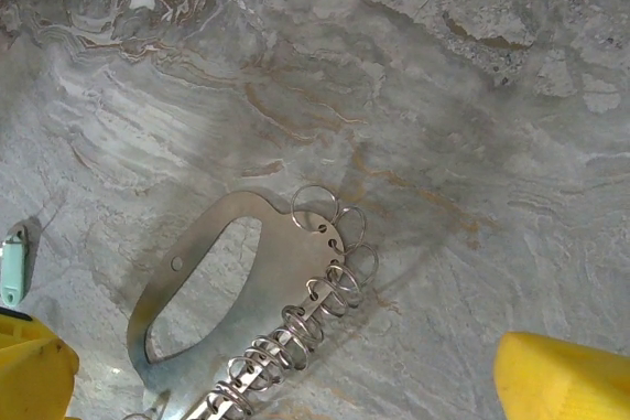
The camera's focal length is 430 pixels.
sideways move needed to align with the key @ (11, 264)? Roughly is fine.

Left by 18 centimeters

What's the approach-axis offset to the key @ (11, 264) from the fingertips? Roughly is fine.

18 centimeters

